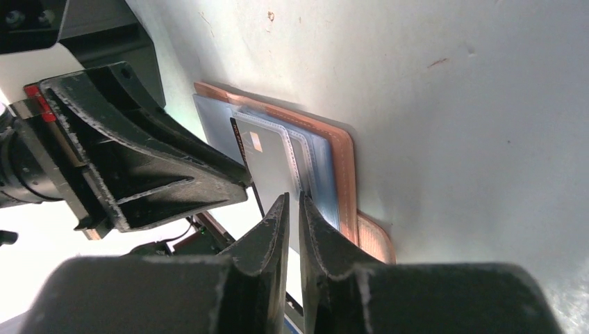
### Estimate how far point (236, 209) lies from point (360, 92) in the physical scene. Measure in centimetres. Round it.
25 cm

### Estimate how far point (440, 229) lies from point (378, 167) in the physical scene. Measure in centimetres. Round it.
3 cm

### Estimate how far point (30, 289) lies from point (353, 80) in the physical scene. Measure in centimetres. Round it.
82 cm

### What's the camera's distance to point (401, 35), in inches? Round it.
3 in

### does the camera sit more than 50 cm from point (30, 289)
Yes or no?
Yes

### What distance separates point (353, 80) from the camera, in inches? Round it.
4 in

